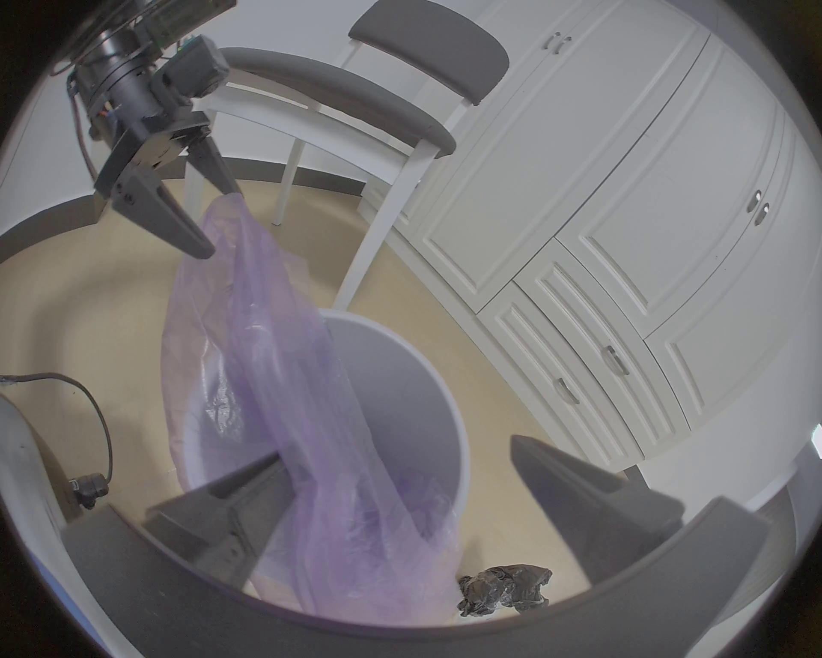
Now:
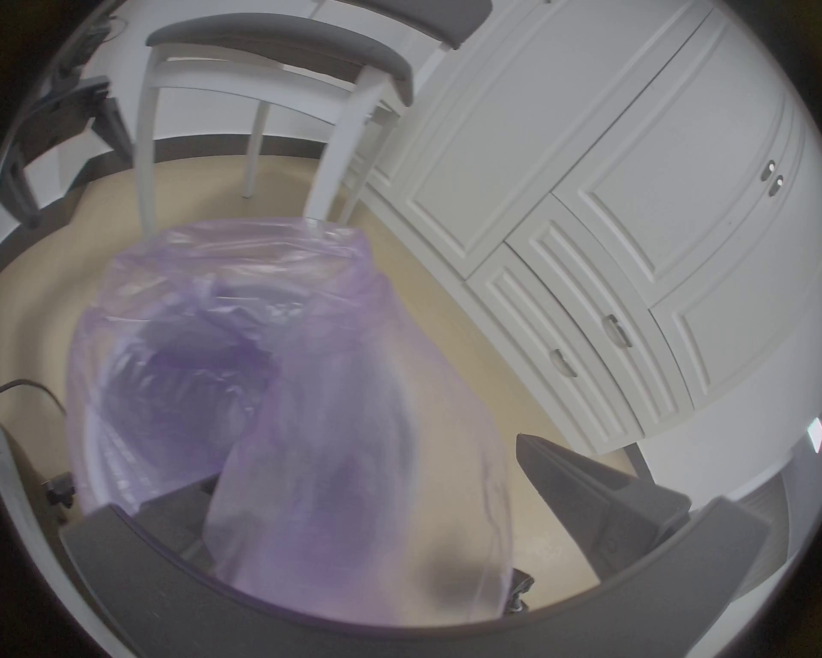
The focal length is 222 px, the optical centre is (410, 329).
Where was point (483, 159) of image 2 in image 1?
[495, 205]
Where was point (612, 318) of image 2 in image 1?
[609, 348]
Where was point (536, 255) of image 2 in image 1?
[541, 293]
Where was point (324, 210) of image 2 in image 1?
[373, 255]
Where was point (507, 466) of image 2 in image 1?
[515, 487]
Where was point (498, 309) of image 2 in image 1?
[505, 342]
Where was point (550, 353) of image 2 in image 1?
[554, 382]
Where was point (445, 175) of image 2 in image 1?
[459, 218]
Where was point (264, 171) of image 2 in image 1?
[290, 201]
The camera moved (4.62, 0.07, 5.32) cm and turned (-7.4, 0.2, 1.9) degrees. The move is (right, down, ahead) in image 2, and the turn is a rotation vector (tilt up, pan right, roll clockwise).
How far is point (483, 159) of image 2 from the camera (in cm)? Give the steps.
Match in image 1: (495, 205)
Lens distortion: too large to triangulate
Estimated depth: about 52.0 cm
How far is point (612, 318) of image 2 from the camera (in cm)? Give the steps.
Match in image 1: (609, 348)
Lens distortion: too large to triangulate
Estimated depth: about 45.6 cm
